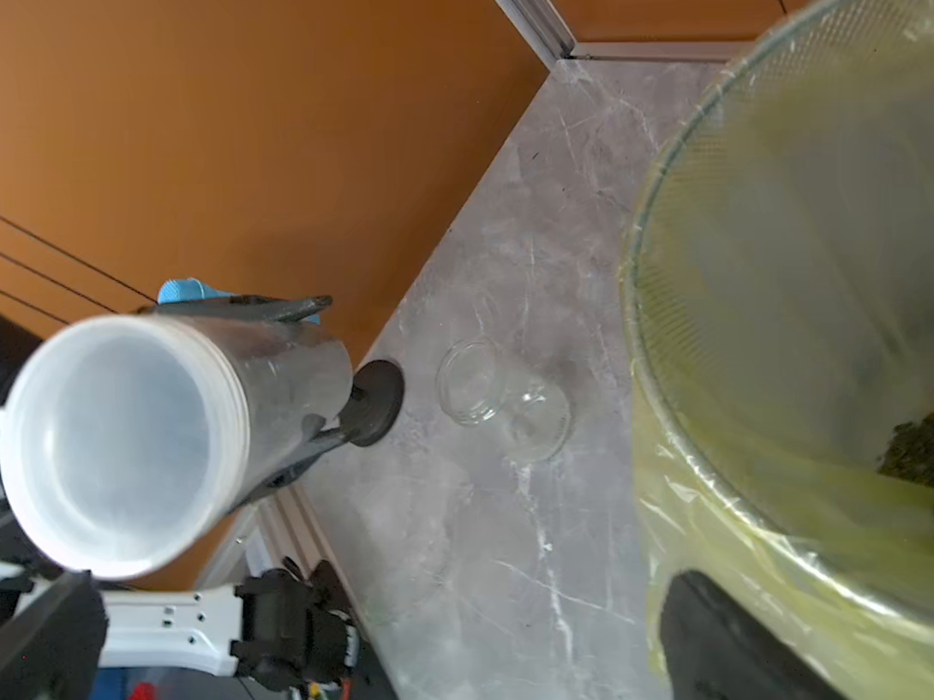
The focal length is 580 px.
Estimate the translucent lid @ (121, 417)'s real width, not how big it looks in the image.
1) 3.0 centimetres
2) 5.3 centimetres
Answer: 2) 5.3 centimetres
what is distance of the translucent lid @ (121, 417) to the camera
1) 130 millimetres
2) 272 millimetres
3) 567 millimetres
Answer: 1) 130 millimetres
